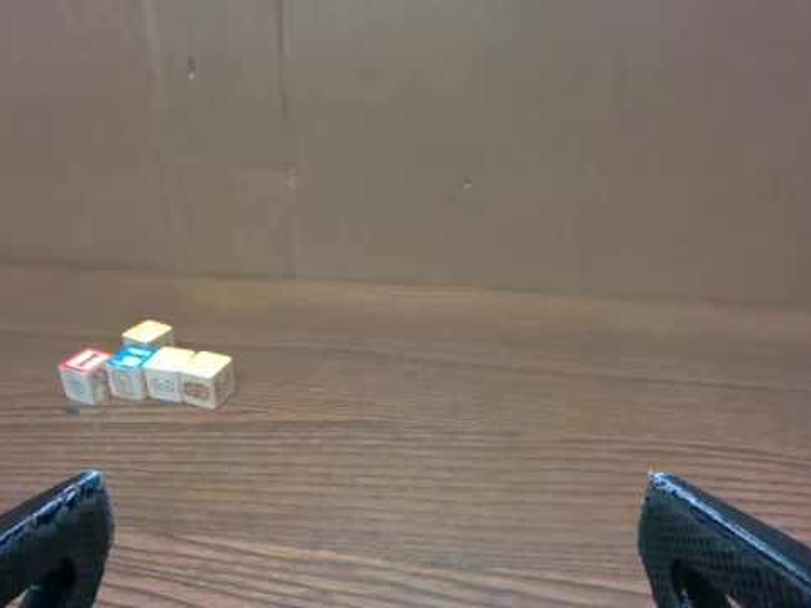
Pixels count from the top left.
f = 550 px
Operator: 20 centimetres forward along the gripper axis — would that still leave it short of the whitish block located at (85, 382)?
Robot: Yes
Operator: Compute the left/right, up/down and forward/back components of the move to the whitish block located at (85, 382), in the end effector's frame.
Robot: 8.7 inches left, 6.2 inches down, 11.0 inches forward
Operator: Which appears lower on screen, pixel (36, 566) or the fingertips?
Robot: Pixel (36, 566)
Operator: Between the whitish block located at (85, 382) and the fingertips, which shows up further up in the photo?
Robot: The whitish block located at (85, 382)
